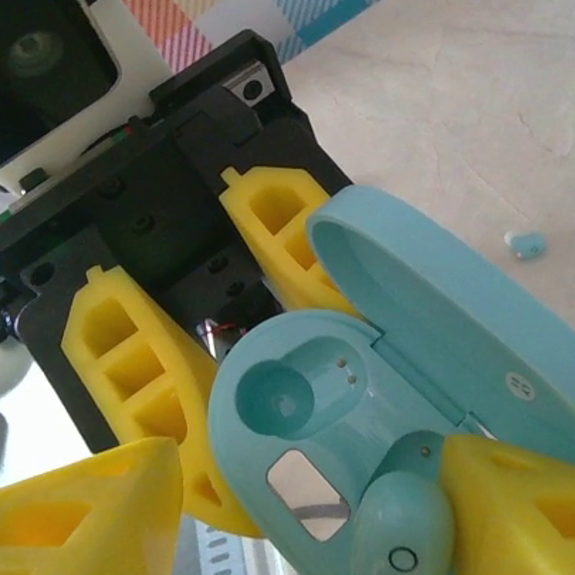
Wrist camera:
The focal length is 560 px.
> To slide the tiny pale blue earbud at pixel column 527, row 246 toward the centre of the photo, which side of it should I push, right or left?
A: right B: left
A
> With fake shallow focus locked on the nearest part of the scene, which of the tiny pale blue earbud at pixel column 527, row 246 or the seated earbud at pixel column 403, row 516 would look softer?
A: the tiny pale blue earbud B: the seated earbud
A
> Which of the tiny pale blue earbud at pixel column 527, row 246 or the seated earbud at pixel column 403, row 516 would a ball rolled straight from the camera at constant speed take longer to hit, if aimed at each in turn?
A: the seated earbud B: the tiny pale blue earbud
B
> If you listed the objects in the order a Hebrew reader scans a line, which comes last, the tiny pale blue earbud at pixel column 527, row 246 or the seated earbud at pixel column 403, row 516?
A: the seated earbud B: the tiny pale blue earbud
A
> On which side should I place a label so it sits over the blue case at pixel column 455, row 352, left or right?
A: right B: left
A
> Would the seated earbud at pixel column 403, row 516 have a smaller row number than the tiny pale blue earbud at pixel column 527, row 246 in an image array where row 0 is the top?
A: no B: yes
A
